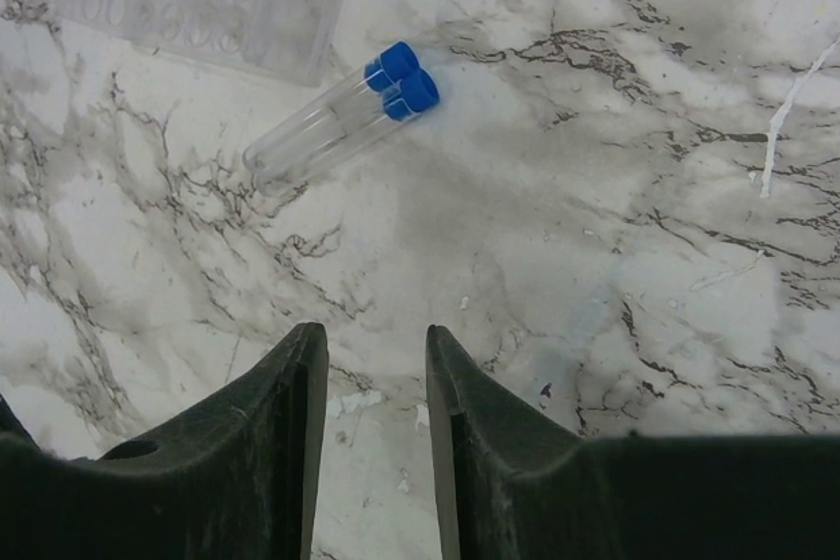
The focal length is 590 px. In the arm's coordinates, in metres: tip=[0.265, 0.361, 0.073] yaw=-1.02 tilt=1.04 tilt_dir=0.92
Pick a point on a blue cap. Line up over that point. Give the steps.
Blue cap: at (398, 62)
Spot straight below the gripper: (471, 327)
Error right in the picture ~ -0.018 m
Error up in the picture ~ 0.090 m
Picture right, in the arm's axes = (cos(yaw), sin(yaw)) = (cos(-1.02), sin(-1.02)) = (0.523, -0.852)
Picture up, in the arm's axes = (-sin(yaw), cos(yaw)) = (0.852, 0.523)
Move = error right * picture right + error up * picture up = -0.018 * (0.523, -0.852) + 0.090 * (0.852, 0.523) = (0.067, 0.062) m
New position = tip + move = (0.265, 0.361) + (0.067, 0.062) = (0.332, 0.423) m
Length of the move = sqrt(0.067**2 + 0.062**2) = 0.091 m
Lined up to begin with (within 0.02 m)? 0.091 >= 0.02, so no
